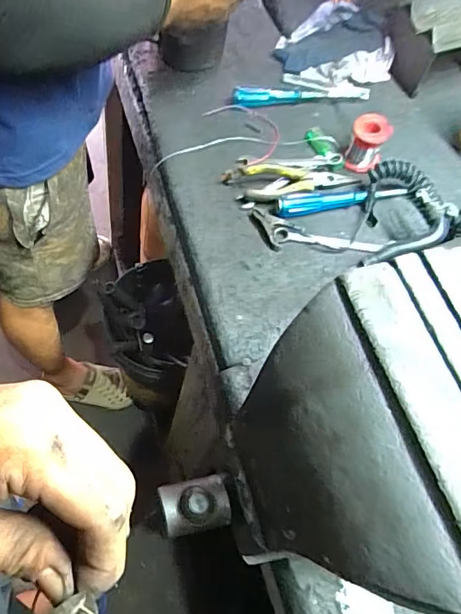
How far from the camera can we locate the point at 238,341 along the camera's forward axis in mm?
579

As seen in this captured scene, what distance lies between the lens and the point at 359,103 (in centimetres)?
82.3

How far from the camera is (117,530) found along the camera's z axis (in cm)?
16.3

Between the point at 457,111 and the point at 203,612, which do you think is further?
the point at 203,612

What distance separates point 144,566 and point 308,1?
1327mm

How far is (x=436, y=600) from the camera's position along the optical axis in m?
0.228

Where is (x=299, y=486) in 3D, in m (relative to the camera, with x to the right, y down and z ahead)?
(0.039, 0.111, 0.284)

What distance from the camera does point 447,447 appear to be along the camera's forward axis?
10.08 inches

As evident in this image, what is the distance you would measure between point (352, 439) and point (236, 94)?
684mm

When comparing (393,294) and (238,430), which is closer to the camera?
(393,294)

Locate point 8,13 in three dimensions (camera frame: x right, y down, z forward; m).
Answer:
(-0.219, -0.279, 0.456)

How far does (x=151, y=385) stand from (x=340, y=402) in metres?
0.896

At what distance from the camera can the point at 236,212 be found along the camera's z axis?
0.695m

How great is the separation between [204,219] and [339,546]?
50.4 cm

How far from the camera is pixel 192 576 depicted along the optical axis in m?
1.142

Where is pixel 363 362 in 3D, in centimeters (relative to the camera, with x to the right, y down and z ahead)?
(7.1, 3.4, 28.4)

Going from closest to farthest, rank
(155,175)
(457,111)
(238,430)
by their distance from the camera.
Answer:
(238,430) → (155,175) → (457,111)

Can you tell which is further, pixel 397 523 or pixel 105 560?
pixel 397 523

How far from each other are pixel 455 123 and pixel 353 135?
0.627 feet

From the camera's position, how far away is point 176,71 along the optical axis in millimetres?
842

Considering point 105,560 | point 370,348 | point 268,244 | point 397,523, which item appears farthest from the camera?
point 268,244

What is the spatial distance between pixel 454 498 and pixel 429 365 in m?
0.070

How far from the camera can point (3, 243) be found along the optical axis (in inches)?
30.69
